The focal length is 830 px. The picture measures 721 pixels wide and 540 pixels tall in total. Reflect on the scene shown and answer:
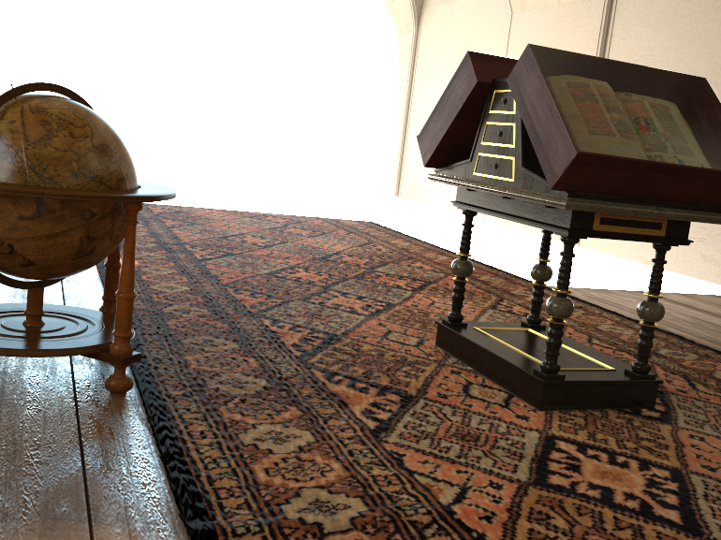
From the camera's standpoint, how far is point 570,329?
6.77 m

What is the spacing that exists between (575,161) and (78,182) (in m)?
2.32

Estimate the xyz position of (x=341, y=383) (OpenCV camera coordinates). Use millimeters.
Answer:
(-104, 623, 4582)

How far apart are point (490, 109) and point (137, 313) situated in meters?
2.69

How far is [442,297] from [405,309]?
0.85 m

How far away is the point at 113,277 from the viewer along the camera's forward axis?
15.5 feet

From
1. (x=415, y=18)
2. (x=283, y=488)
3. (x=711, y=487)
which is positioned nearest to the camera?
(x=283, y=488)

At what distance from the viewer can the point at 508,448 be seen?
384 cm

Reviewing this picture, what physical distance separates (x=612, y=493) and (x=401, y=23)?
63.8ft

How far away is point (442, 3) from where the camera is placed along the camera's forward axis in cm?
1961

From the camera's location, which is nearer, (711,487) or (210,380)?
(711,487)

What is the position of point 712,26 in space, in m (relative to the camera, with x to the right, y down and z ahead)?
(4.96, -3.44, 11.46)

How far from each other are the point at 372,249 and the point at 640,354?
583 cm

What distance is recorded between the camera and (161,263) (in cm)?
763

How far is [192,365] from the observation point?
4.61 meters

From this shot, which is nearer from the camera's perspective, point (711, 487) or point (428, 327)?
point (711, 487)

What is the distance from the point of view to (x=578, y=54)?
4489 millimetres

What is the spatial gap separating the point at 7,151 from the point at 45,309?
1.15 metres

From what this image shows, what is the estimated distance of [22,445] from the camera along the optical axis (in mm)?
3376

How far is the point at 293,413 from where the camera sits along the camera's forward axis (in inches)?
158

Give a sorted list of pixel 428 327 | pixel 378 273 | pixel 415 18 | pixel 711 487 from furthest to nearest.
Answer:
1. pixel 415 18
2. pixel 378 273
3. pixel 428 327
4. pixel 711 487

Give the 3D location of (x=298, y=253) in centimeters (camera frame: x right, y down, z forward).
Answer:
(-69, -19, 926)

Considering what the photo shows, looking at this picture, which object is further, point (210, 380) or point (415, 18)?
point (415, 18)
